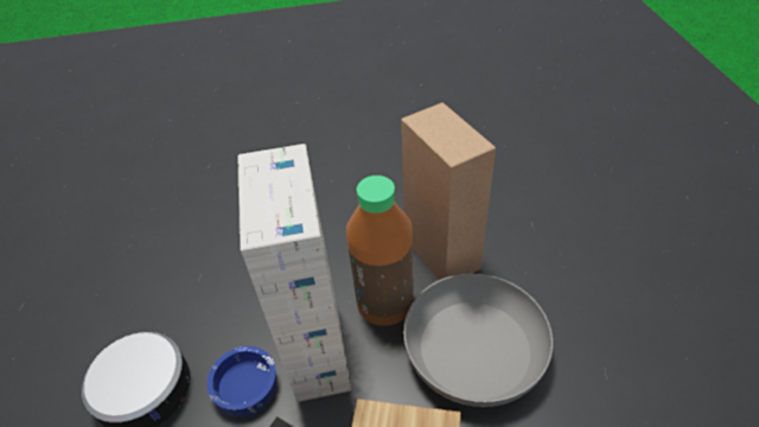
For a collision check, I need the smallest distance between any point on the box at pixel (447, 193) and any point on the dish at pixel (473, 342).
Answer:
~0.009 m
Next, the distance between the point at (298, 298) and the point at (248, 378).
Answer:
~0.164 m
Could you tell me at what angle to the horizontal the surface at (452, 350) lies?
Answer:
~0 degrees
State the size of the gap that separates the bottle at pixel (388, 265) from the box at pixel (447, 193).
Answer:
~0.032 m
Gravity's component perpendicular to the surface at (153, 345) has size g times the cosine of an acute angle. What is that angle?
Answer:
~0 degrees
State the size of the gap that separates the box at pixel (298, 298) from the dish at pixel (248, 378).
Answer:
~0.014 m
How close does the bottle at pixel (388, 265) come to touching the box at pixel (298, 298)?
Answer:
~0.020 m
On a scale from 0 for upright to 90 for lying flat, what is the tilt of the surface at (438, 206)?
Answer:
~0 degrees
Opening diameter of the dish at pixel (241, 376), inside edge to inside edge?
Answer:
~0.051 m
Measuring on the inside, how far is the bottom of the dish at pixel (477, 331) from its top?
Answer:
~0.027 m
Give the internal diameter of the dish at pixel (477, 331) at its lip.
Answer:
~0.129 m
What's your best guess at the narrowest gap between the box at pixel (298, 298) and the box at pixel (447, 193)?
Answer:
~0.106 m
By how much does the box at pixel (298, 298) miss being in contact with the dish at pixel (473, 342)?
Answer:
~0.055 m
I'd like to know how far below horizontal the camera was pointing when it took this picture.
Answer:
~46 degrees
